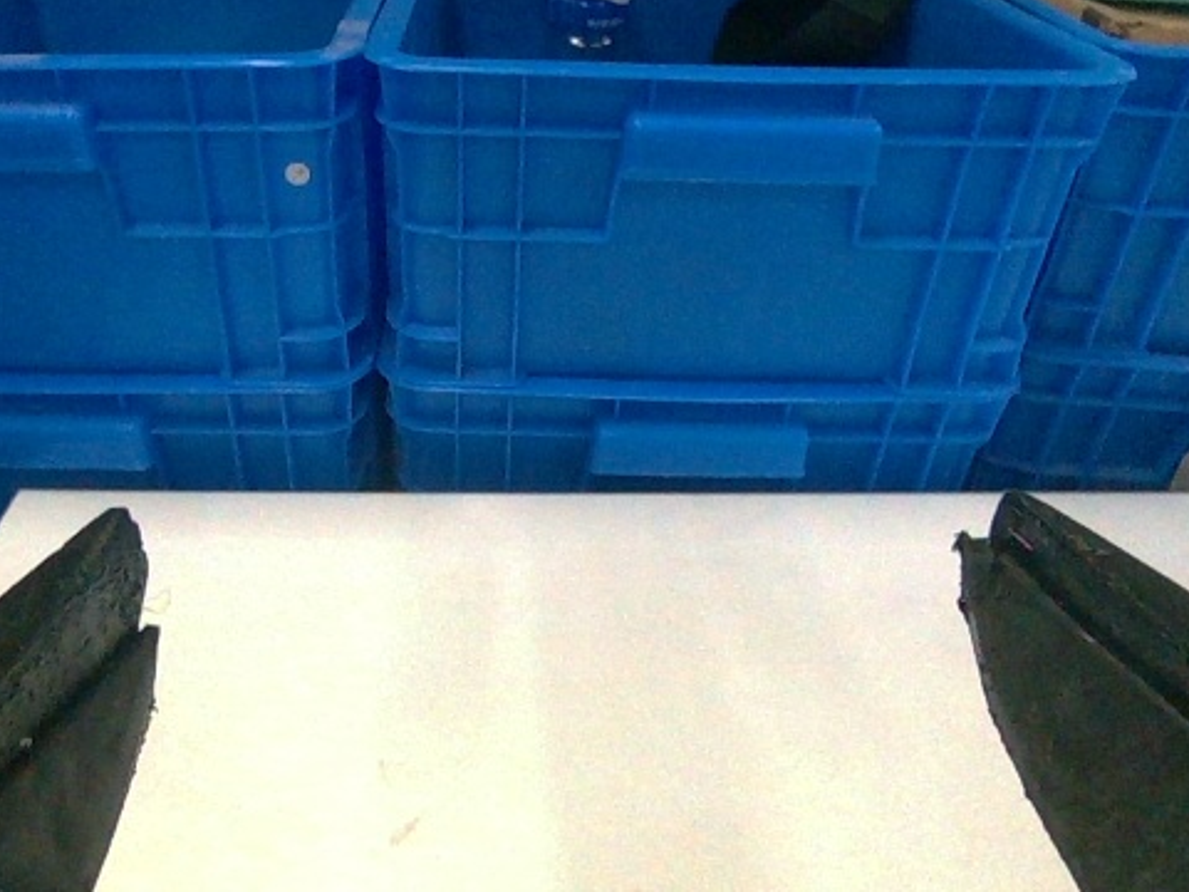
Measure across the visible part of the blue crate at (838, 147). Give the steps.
True size ≈ 29.6 cm
Opposite edges: (388, 140), (1089, 152)
Apparent size = sqrt((1089 - 388)^2 + (152 - 140)^2) = 701 px
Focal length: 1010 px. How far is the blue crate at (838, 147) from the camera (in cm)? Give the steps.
Distance from the camera = focal length * true size / apparent size = 1010 * 29.6 / 701 = 42.6 cm
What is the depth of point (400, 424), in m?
0.50
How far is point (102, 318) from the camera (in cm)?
45.8
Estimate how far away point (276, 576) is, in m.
0.44
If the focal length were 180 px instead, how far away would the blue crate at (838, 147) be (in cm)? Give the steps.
Distance from the camera = focal length * true size / apparent size = 180 * 29.6 / 701 = 7.6 cm
